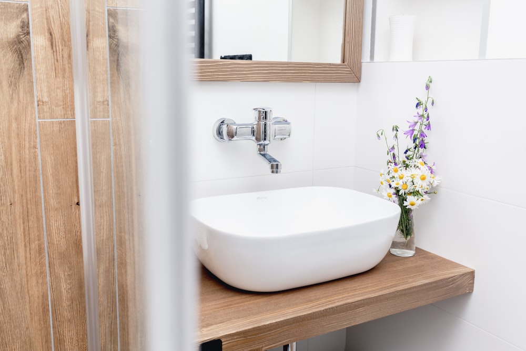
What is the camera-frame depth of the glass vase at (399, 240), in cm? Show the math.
Edge pixels: (410, 211), (410, 256)
Real span parallel to the image plane ≈ 13.2 cm
Span in pixels = 256 - 211 = 45 px
Focal length ≈ 450 px
Distance from the camera = focal length × real span / span in pixels = 450 × 13.2 / 45 = 132.0 cm
